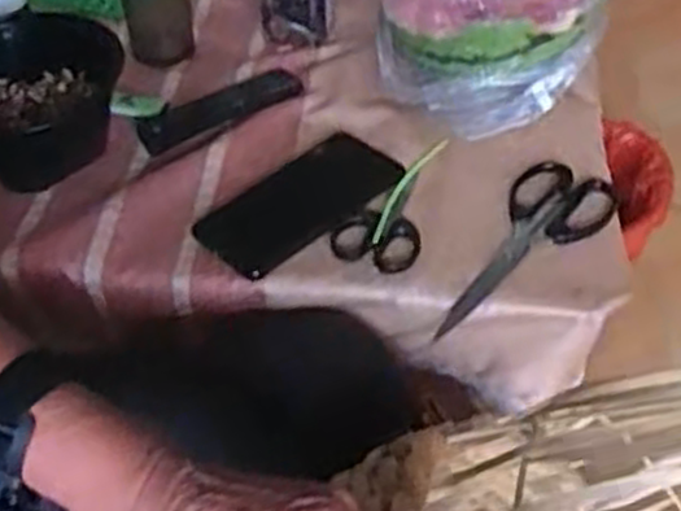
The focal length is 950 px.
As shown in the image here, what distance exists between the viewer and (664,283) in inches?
53.40

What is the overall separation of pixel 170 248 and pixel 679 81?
1.026 m

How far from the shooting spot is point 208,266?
68.3 cm

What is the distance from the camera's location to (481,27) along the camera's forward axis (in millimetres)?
680

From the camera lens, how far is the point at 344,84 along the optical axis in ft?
2.702

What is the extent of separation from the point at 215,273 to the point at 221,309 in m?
0.026

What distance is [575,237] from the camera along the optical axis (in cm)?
69.9

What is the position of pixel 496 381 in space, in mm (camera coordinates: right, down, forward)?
(114, 93, 704)

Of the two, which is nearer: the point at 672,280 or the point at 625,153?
the point at 625,153

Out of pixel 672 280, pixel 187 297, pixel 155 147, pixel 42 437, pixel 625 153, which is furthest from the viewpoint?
pixel 672 280

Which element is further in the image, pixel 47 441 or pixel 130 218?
pixel 130 218

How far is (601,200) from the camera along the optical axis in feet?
2.369

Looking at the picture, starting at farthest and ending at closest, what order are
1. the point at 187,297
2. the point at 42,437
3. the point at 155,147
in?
the point at 155,147 → the point at 187,297 → the point at 42,437

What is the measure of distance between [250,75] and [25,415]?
1.611 feet

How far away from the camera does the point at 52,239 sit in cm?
70.7

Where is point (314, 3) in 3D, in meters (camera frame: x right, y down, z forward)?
(-0.024, -0.232, 0.870)

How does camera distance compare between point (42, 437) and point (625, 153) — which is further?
point (625, 153)

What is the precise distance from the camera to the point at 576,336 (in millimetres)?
664

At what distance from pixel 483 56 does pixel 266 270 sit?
222 mm

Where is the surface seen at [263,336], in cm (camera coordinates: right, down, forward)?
(-5.3, 5.7, 66.0)

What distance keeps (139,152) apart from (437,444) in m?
0.380

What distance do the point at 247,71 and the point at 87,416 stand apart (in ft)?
1.582

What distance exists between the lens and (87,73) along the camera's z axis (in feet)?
2.636
